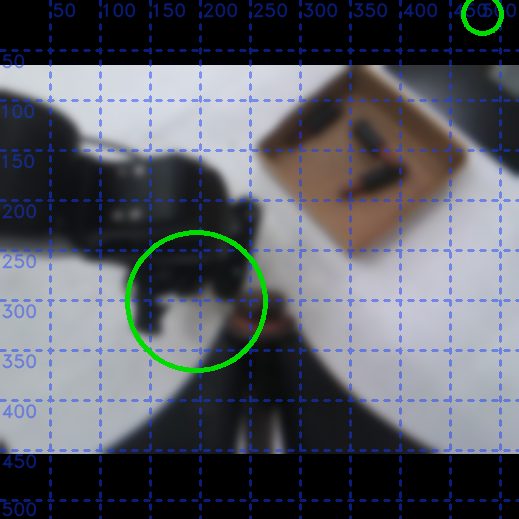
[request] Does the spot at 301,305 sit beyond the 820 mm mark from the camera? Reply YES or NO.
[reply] NO
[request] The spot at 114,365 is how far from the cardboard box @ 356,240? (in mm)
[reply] 295 mm
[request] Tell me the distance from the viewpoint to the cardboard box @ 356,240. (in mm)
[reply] 426 mm
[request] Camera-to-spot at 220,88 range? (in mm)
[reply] 495 mm
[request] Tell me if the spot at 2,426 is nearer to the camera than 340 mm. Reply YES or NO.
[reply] NO
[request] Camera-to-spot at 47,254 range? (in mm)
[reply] 234 mm
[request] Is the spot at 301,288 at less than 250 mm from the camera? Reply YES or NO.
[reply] NO
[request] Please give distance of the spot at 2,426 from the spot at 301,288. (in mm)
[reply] 359 mm
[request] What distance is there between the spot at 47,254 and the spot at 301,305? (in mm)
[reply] 258 mm
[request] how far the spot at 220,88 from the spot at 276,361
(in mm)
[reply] 452 mm
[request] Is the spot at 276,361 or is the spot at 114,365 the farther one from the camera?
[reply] the spot at 114,365
